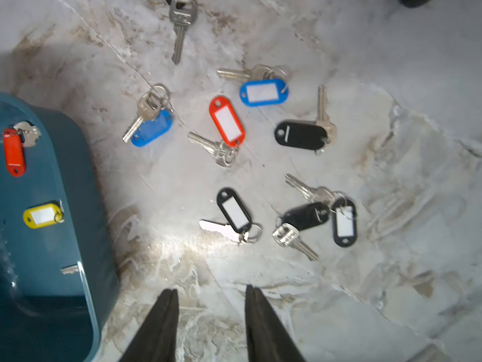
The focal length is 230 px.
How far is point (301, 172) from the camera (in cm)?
22.9
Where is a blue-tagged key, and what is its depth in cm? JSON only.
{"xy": [259, 92], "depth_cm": 20.8}
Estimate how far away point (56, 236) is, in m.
0.264
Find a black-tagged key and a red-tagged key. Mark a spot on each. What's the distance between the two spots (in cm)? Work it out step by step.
Black-tagged key: pixel (229, 202), depth ≈ 23.8 cm
Red-tagged key: pixel (225, 118), depth ≈ 22.4 cm
Gap across the image ≈ 7.8 cm
Depth gap = 23.8 - 22.4 = 1.4 cm
Straight-line distance = sqrt(gap across the image^2 + depth gap^2) = sqrt(7.8^2 + 1.4^2) = 7.9 cm
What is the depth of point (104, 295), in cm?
22.0
